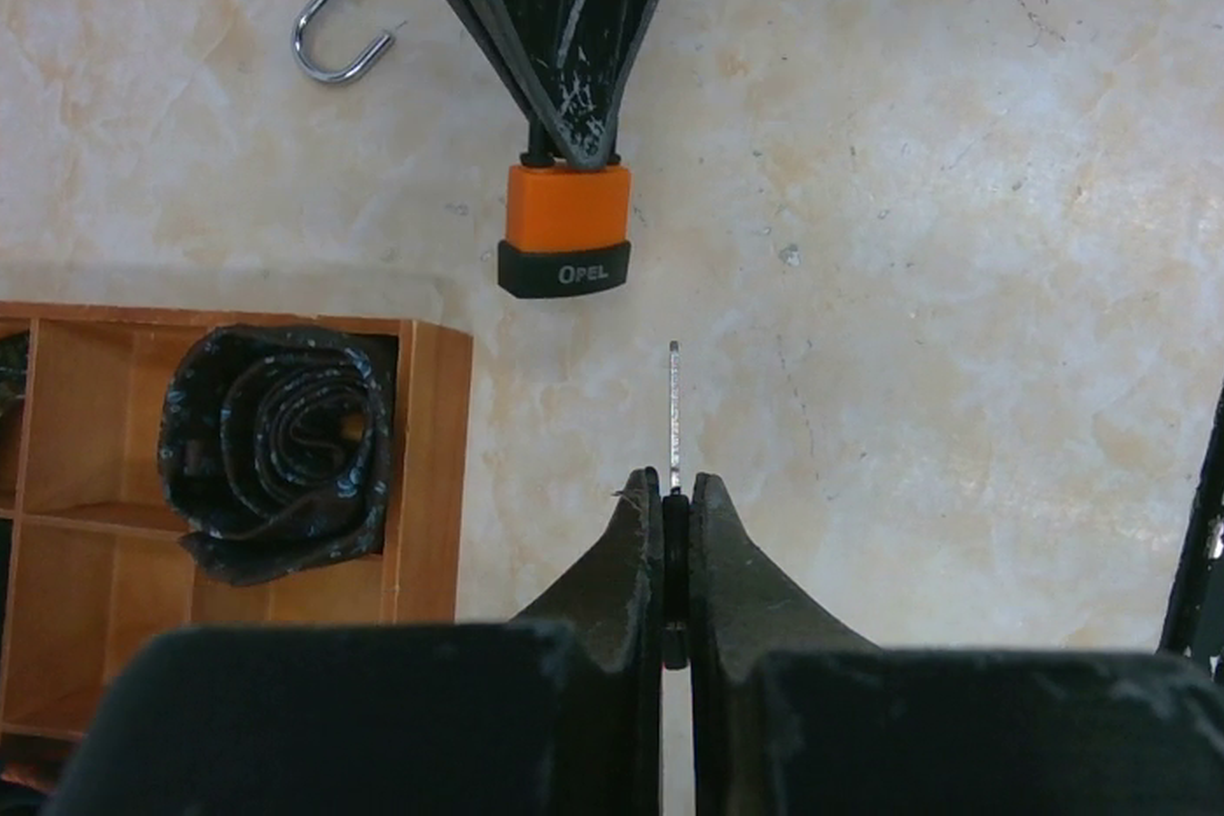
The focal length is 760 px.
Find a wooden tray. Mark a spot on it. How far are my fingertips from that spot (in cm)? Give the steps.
Where the fingertips would meet: at (681, 495), depth ≈ 14.9 cm
Wooden tray: at (55, 474), depth ≈ 31.9 cm
Forward = object depth - fingertip depth = 31.9 - 14.9 = 17.0 cm
Right of the fingertips ≈ -26.7 cm
Down from the fingertips ≈ 1.4 cm
Total distance = sqrt(forward^2 + right^2 + down^2) = sqrt(17.0^2 + (-26.7)^2 + 1.4^2) = 31.7 cm
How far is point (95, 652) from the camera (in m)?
0.341
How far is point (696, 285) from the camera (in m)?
0.310
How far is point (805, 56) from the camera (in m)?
0.306
